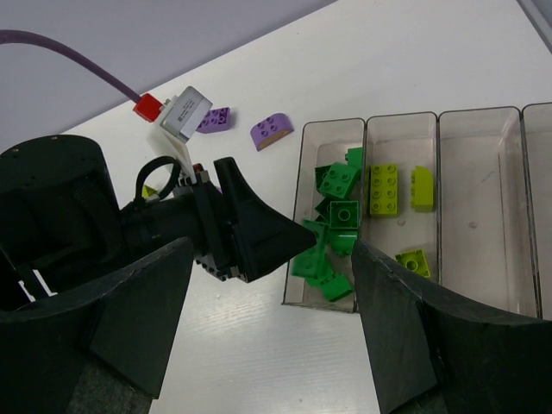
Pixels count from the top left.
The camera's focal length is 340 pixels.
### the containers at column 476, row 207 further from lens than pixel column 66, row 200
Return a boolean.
true

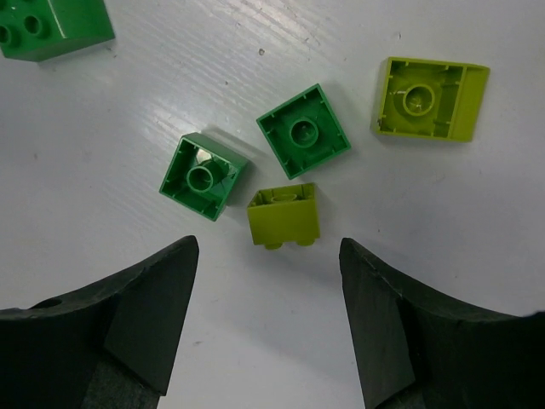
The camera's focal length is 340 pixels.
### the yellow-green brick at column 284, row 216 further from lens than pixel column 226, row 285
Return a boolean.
false

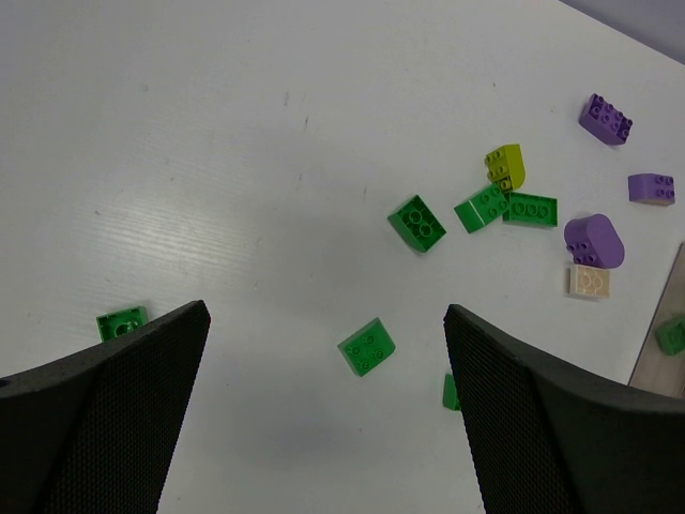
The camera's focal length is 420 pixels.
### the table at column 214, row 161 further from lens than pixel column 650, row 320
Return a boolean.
false

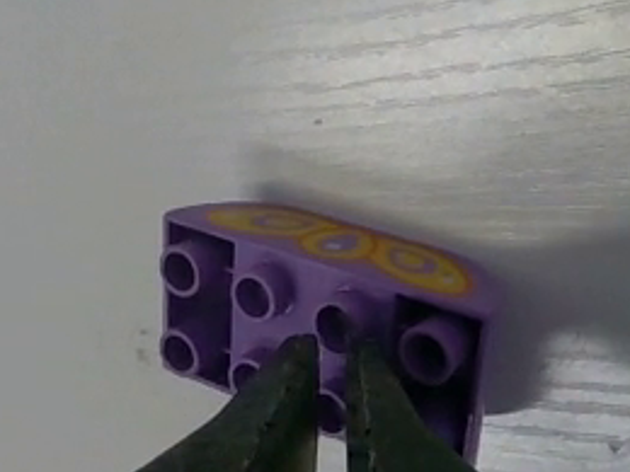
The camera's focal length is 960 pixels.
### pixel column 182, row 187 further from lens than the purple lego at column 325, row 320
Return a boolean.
true

